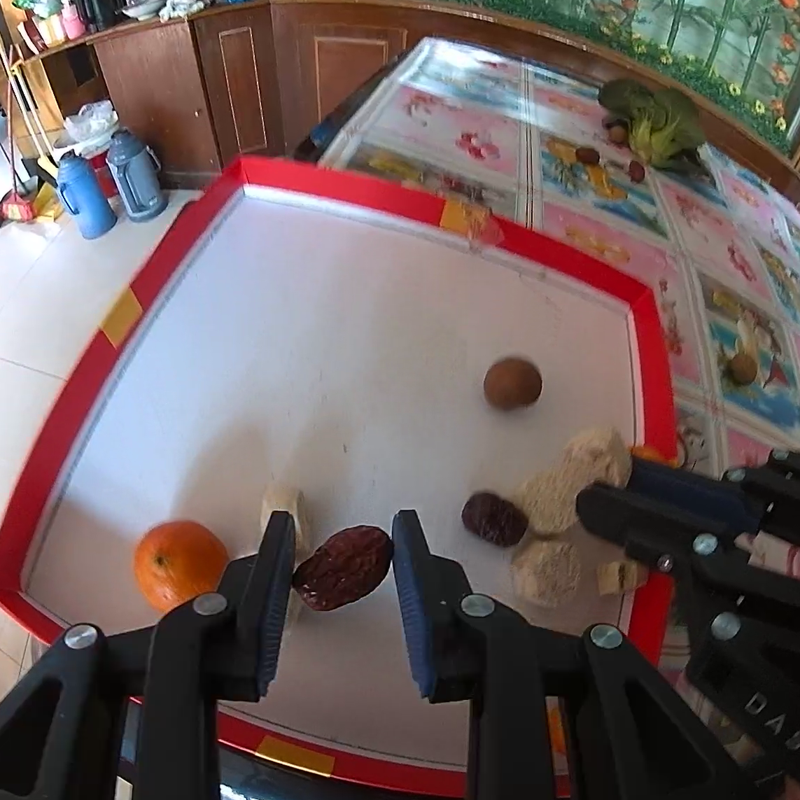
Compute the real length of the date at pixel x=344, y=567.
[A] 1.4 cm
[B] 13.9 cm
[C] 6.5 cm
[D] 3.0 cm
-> D
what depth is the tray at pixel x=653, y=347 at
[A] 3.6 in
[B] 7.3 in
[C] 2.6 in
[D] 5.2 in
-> B
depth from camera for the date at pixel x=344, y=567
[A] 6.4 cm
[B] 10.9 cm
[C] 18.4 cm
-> B
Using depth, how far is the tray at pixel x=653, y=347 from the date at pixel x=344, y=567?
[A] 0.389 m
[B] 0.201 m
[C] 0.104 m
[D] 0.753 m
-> B
